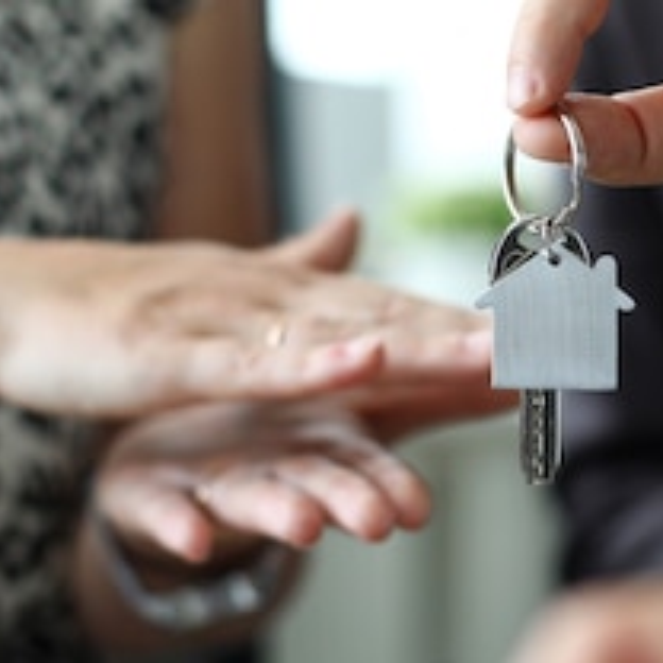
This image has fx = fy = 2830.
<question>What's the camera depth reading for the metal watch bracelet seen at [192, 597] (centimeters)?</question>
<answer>95.2 centimeters</answer>
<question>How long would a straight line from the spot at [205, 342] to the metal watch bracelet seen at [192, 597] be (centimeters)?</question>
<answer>18.5 centimeters</answer>
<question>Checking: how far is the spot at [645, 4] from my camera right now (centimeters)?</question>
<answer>106.0 centimeters</answer>
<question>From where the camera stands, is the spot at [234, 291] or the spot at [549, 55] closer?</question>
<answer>the spot at [549, 55]</answer>
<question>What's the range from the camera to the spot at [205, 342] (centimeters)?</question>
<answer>79.2 centimeters</answer>
